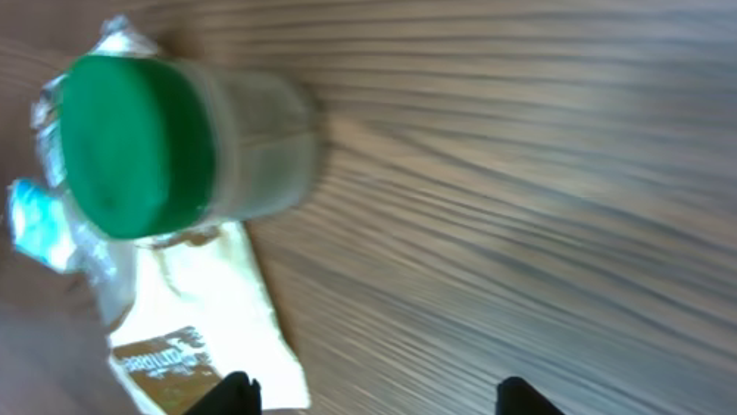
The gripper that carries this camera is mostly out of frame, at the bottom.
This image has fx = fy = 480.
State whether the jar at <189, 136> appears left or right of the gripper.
left
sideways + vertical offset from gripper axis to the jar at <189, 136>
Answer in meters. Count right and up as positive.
(-0.066, 0.033)
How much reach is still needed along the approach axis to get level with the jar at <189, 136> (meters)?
0.083
